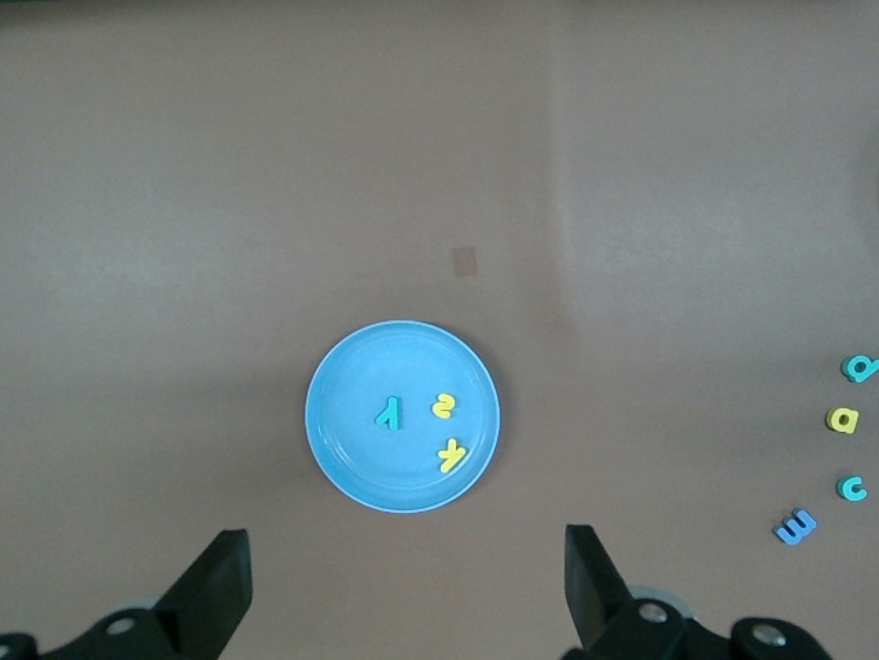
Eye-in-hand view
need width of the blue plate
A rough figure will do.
20 cm.
